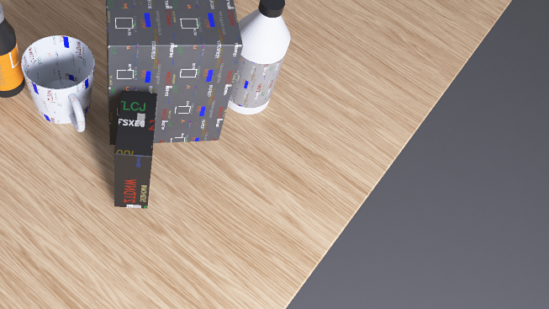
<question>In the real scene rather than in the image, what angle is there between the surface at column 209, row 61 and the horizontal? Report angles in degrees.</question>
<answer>Roughly 90 degrees</answer>
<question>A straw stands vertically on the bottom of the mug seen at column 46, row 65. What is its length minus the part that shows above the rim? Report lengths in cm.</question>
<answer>Roughly 7.8 centimeters</answer>
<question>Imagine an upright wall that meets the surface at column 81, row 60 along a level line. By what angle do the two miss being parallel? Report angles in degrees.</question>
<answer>Roughly 5 degrees</answer>
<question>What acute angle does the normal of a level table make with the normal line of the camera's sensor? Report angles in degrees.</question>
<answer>Roughly 34 degrees</answer>
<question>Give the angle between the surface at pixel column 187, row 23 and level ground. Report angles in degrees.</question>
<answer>Roughly 0 degrees</answer>
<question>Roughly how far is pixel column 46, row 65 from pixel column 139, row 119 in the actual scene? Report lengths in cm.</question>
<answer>Roughly 20.5 centimeters</answer>
